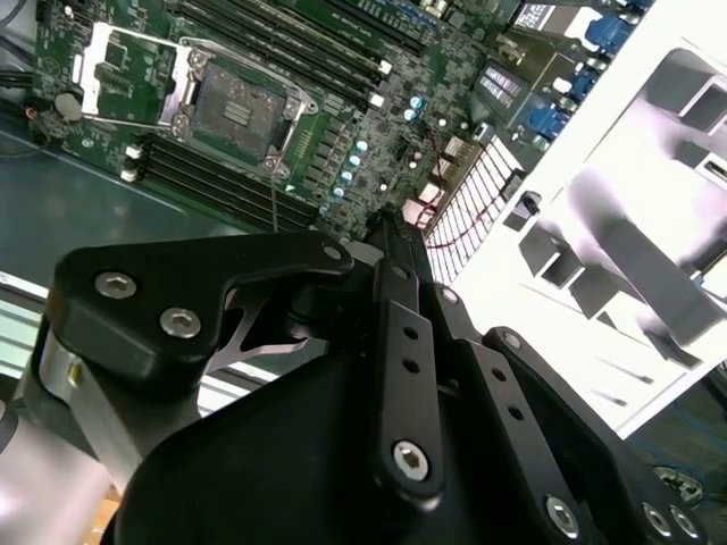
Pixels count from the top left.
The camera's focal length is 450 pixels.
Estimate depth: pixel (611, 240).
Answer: 38.2cm from the camera.
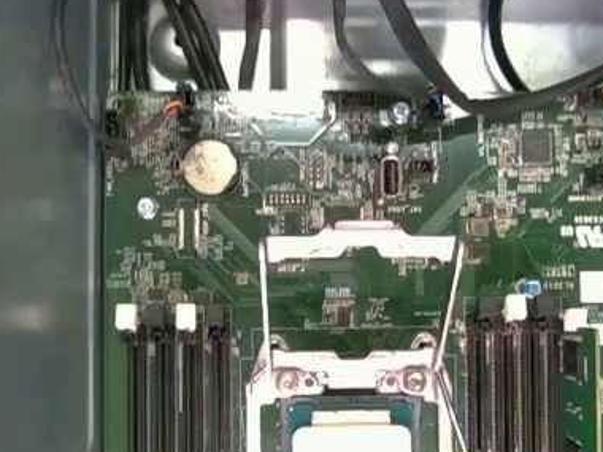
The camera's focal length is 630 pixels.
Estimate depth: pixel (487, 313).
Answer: 21.5cm from the camera.
